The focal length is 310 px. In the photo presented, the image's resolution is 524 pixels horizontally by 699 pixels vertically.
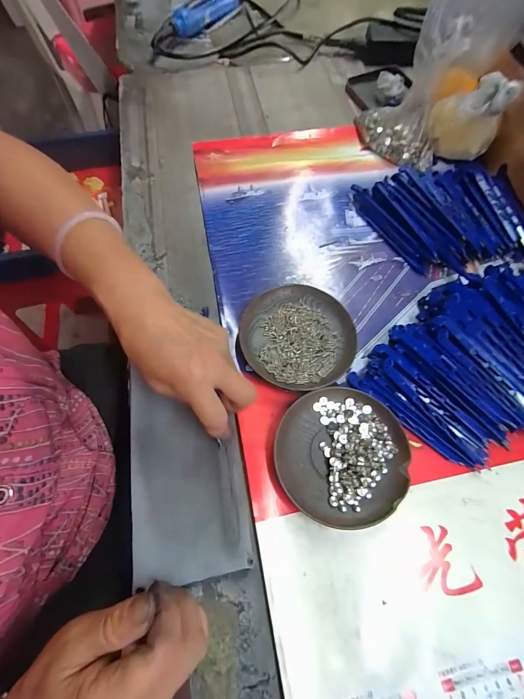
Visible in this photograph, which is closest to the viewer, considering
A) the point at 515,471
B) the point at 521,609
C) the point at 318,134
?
the point at 521,609

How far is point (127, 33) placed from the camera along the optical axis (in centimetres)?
60.8

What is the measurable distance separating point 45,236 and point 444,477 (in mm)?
400

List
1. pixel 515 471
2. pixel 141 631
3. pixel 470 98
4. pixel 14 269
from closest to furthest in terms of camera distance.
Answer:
pixel 141 631 < pixel 515 471 < pixel 470 98 < pixel 14 269

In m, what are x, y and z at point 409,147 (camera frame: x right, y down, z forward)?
(0.210, -0.284, 0.443)

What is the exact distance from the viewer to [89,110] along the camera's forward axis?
1076mm

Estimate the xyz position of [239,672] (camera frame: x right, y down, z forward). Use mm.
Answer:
(-16, 232, 213)

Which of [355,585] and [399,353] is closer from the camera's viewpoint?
[355,585]

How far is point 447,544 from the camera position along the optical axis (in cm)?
24.5

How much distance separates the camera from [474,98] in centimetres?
36.8

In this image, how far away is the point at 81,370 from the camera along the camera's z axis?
461 millimetres

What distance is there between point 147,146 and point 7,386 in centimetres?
39.6

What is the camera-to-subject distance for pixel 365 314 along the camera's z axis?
0.343 meters

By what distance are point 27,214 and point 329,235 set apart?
1.017ft

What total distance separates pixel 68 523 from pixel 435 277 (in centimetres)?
47.9

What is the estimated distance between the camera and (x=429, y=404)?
286 millimetres

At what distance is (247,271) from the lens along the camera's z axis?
36.3 centimetres

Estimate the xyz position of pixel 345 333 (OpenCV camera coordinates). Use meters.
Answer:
(0.088, -0.016, 0.320)

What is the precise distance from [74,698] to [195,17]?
0.882m

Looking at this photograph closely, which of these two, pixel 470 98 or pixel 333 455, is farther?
pixel 470 98

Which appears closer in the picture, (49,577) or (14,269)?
(49,577)

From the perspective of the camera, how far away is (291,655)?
21.3 cm

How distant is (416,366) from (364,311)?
3.32 inches
